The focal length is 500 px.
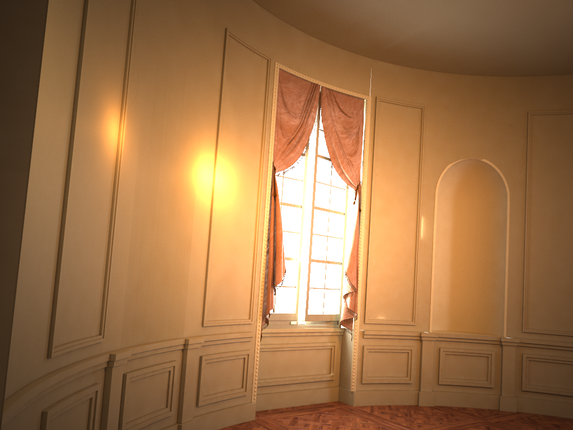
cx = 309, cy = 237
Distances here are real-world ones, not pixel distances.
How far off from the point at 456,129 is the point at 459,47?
1052mm

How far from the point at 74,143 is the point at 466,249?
5.41 meters

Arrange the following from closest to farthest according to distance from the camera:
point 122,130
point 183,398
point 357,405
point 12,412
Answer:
point 12,412
point 122,130
point 183,398
point 357,405

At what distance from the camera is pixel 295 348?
5713 mm

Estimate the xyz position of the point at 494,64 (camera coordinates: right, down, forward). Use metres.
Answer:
(2.32, -2.16, 6.19)

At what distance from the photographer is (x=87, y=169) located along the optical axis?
289cm

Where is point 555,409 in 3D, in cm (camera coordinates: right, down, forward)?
(296, 206, 598)

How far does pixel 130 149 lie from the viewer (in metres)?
3.47

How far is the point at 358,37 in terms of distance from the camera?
5.73m

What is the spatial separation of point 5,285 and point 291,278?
5123 millimetres

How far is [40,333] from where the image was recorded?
241 cm

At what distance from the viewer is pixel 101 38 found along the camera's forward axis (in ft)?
9.72

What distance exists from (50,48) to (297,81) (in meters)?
3.63

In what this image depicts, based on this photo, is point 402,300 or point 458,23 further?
point 402,300

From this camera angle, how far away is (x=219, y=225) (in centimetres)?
468

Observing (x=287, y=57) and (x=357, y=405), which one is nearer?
(x=287, y=57)

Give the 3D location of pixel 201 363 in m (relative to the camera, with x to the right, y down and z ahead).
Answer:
(-0.97, 1.13, 4.47)

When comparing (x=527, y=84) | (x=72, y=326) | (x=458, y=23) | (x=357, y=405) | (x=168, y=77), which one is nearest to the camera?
(x=72, y=326)

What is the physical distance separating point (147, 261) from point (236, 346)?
153 cm

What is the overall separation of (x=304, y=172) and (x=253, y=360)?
2235 millimetres

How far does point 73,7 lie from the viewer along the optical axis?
253cm

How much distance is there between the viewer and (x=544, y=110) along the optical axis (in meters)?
6.37

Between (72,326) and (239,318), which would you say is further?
(239,318)
